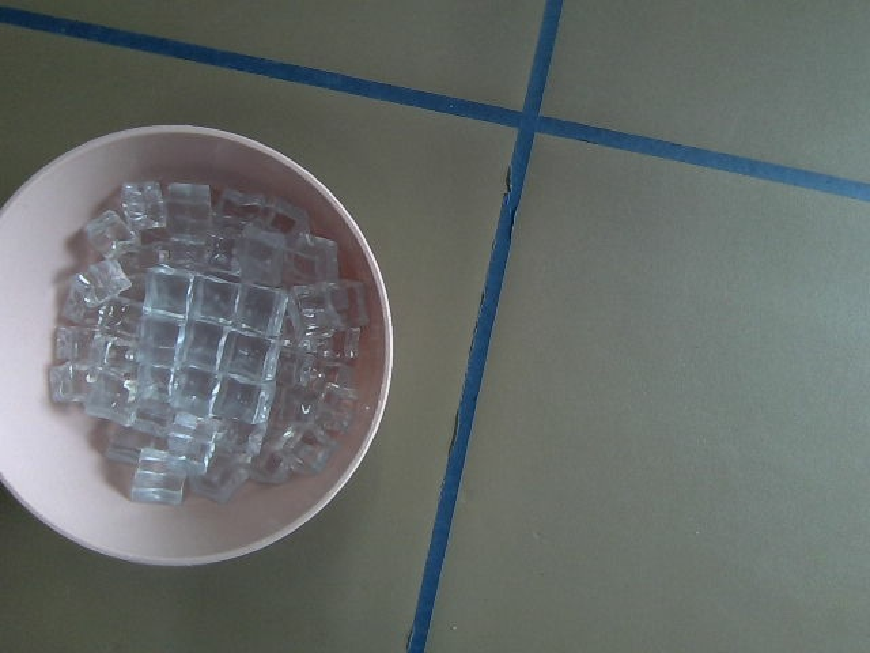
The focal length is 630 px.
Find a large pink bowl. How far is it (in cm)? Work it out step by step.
Pixel: (56, 470)
Edges: (196, 127), (196, 563)
Apparent size = 563 - 127 = 436 px
Physical size ≈ 20.1 cm
Depth = focal length × physical size / apparent size = 630 × 20.1 / 436 = 29.0 cm
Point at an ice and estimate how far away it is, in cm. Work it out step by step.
Pixel: (110, 237)
Edges: (95, 218), (123, 251)
Apparent size = √((123 - 95)² + (251 - 218)²) = 43 px
Physical size ≈ 2.2 cm
Depth = focal length × physical size / apparent size = 630 × 2.2 / 43 = 32.2 cm
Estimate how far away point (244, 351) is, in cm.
32.8
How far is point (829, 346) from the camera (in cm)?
37.9
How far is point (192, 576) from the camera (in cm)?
38.3
